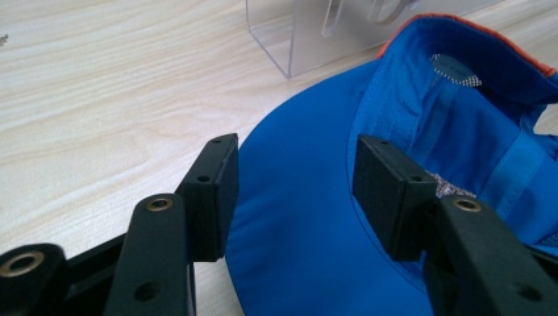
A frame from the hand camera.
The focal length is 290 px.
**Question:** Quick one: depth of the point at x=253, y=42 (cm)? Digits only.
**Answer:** 22.5

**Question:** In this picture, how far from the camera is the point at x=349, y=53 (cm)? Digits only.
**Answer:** 21.8

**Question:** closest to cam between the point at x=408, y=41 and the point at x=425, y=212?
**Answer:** point at x=425, y=212

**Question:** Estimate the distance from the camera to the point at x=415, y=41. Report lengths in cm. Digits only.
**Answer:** 16.5

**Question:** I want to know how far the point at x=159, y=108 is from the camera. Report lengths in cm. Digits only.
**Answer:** 18.5

